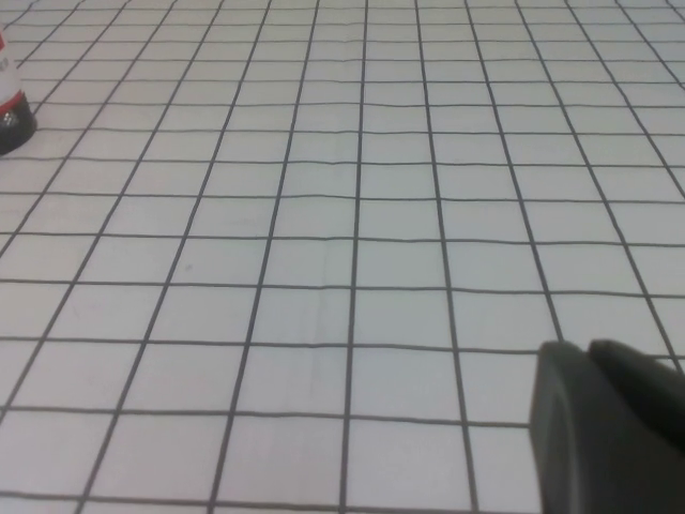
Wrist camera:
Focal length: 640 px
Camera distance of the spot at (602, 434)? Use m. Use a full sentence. The depth of the spot at (602, 434) is 0.08 meters.
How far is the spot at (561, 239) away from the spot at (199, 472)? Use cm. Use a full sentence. distance from the spot at (561, 239) to the spot at (199, 472) is roughly 22 centimeters
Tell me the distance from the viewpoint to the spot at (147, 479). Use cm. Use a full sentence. The depth of the spot at (147, 479) is 25 centimeters.
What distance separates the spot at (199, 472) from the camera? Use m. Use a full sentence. The distance between the lens and the spot at (199, 472) is 0.25 meters.
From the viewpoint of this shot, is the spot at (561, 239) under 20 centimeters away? Nope.
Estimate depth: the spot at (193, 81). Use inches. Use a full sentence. The camera is separated from the spot at (193, 81) by 20 inches.
